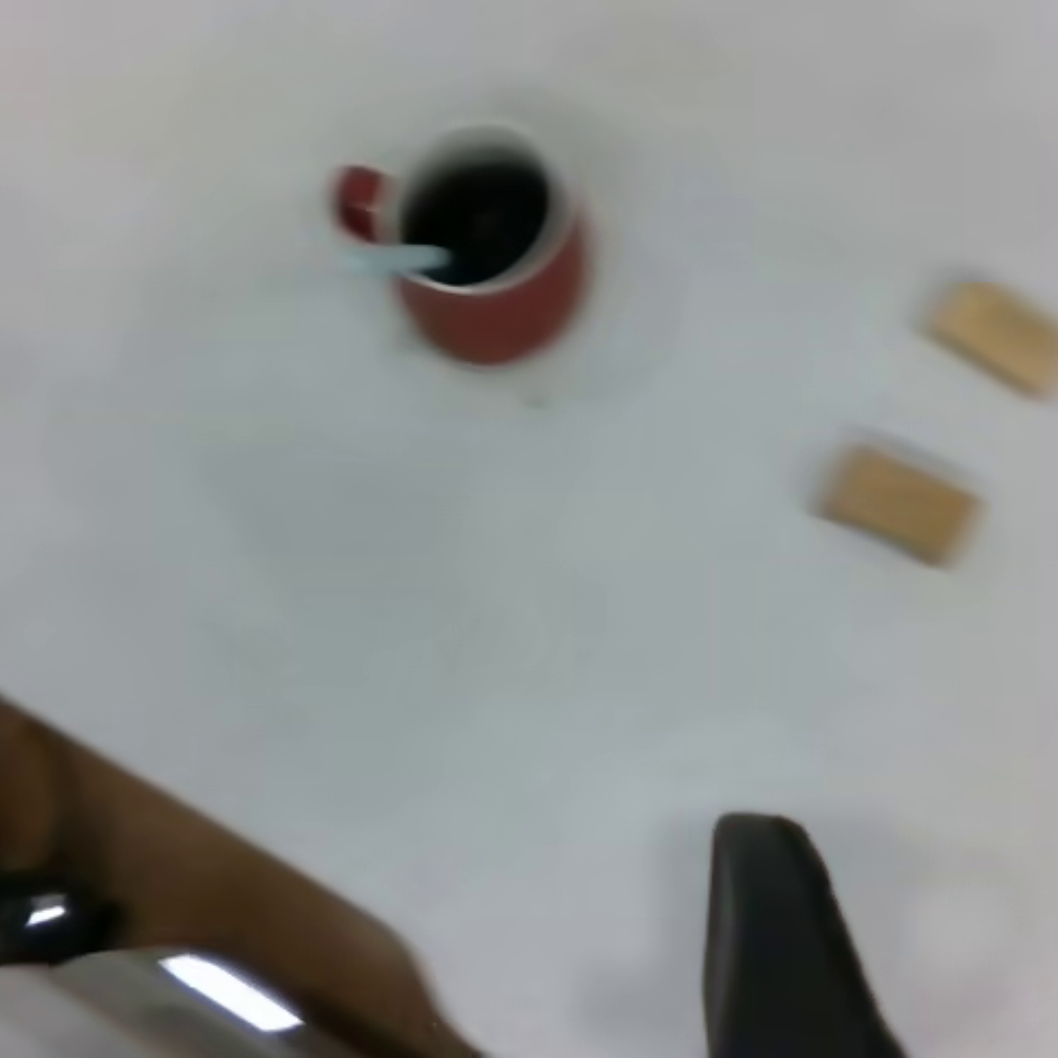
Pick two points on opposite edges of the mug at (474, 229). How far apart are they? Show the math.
Real size ≈ 10.1 cm
Endpoints: (421, 158), (555, 336)
Size in pixels = √((555 - 421)² + (336 - 158)²) = 223 px
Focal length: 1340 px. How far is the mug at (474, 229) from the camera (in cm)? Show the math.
Distance = focal length × real size / size in pixels = 1340 × 10.1 / 223 = 60.7 cm
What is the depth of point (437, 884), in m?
0.591
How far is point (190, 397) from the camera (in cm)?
65.2
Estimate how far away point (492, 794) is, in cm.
59.7
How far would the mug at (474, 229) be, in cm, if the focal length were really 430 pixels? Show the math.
Distance = focal length × real size / size in pixels = 430 × 10.1 / 223 = 19.5 cm
